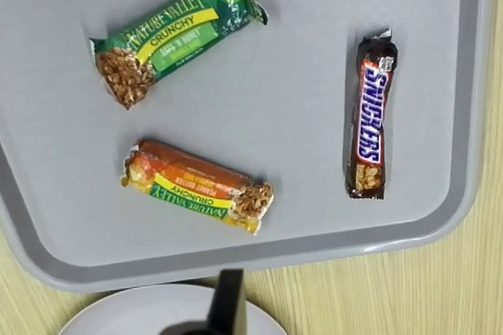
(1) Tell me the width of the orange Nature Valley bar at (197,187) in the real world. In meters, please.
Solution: 0.043 m
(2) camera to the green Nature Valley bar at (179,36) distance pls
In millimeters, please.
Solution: 373 mm
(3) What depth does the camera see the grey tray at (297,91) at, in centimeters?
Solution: 42.6 cm
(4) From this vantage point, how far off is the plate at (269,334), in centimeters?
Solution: 54.4 cm
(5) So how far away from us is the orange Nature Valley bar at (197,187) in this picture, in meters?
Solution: 0.428 m
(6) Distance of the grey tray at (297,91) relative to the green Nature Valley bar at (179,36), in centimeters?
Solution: 10.3 cm
